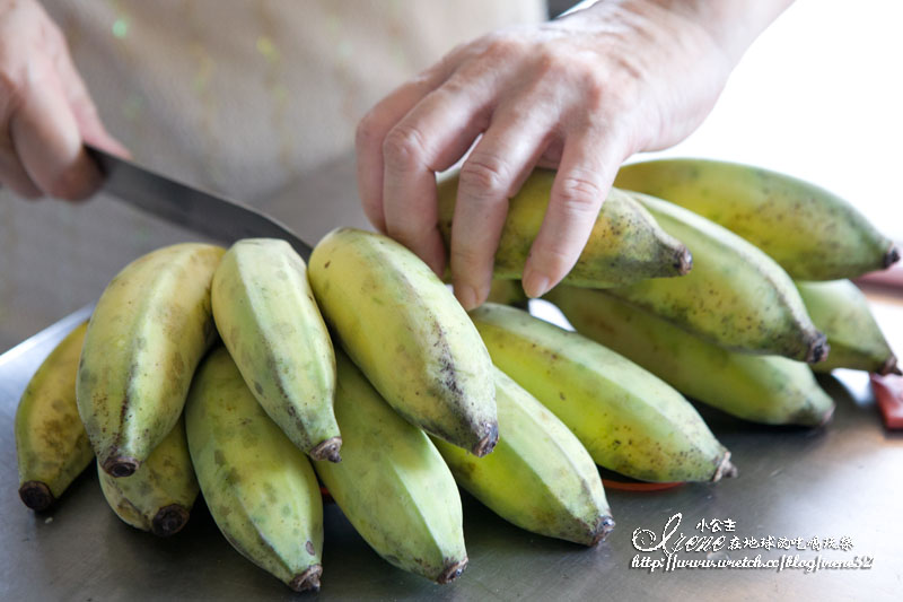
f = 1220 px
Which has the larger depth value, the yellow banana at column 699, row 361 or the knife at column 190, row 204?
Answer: The knife sits farther back.
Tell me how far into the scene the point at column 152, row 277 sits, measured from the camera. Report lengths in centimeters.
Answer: Depth: 43.3 centimeters.
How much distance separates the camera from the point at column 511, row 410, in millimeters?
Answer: It's about 419 millimeters away.
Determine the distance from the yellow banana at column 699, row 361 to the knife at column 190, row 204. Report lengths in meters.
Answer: Around 0.241 meters, point to point.
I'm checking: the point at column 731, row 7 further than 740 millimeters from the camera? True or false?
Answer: false
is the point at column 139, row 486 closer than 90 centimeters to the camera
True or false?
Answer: true
